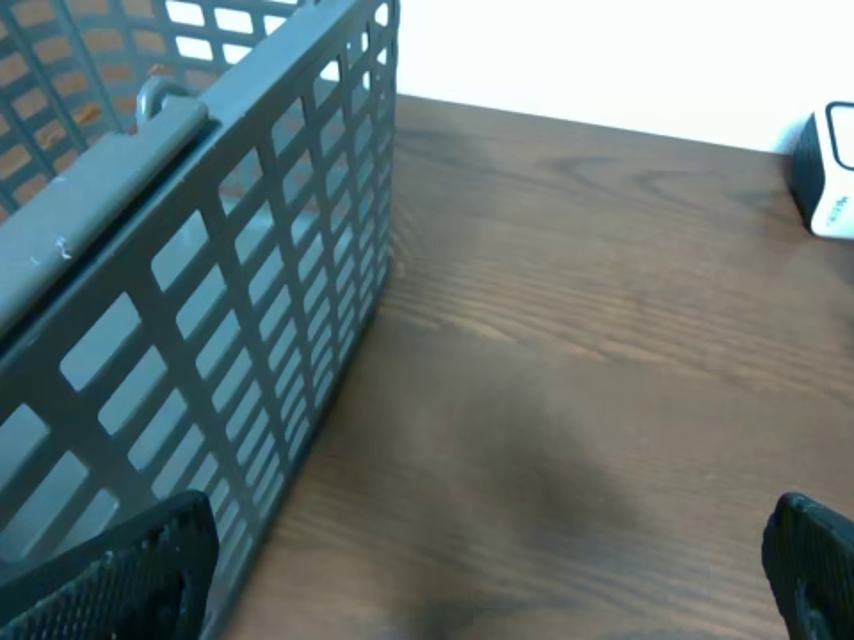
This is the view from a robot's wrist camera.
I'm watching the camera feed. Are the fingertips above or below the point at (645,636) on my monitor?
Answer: In the picture, the fingertips are above the point at (645,636).
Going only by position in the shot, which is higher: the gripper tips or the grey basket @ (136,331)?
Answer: The grey basket @ (136,331) is higher in the shot.
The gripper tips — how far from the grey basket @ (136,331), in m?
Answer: Distance from the claw tips to the grey basket @ (136,331) is estimated at 0.115 m.
